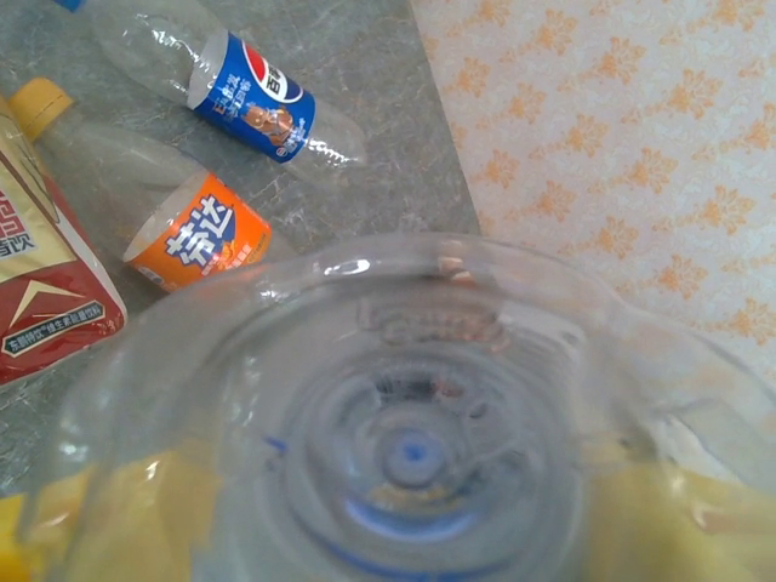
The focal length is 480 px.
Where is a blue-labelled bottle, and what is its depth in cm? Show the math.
Pixel: (256, 103)
Opposite edges: (190, 107), (242, 40)
Size in pixels = sqrt((242 - 190)**2 + (107 - 40)**2) = 85 px
Physical size ~ 5.8 cm
Depth = focal length * physical size / size in pixels = 480 * 5.8 / 85 = 32.8 cm
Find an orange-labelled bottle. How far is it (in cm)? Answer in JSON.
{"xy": [182, 223], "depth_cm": 24.5}
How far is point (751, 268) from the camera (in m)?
0.56
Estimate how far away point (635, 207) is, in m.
0.61
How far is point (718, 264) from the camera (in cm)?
57.7
